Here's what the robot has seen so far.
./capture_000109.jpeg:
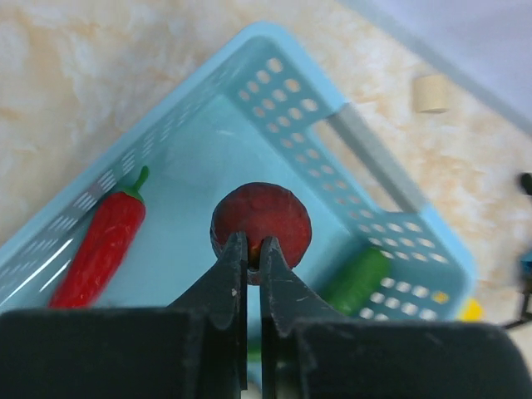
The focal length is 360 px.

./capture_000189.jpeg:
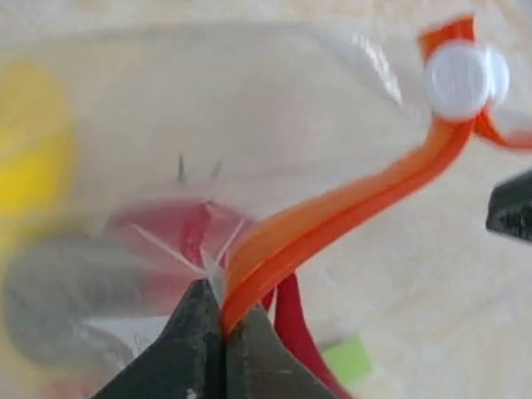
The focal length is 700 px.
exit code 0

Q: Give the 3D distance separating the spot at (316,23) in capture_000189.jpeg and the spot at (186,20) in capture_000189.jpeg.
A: Approximately 121 millimetres
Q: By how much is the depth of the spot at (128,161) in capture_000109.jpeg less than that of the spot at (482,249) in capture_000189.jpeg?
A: 395 millimetres
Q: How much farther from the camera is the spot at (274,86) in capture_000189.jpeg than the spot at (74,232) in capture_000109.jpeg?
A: 297 millimetres
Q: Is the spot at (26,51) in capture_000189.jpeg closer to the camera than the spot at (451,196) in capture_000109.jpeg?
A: No
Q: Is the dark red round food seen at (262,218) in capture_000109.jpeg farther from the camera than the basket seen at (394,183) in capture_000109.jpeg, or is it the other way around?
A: The basket
